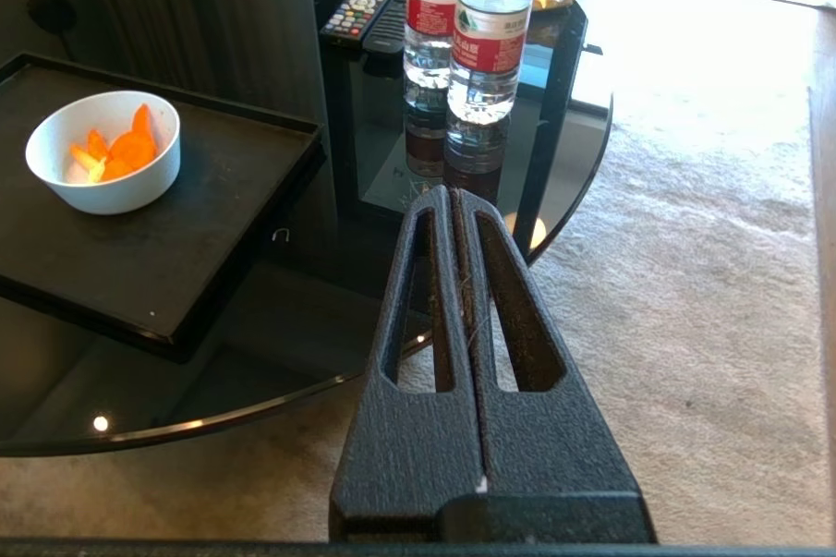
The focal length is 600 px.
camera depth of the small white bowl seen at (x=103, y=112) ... 53.3 cm
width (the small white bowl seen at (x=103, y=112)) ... 12.3 cm
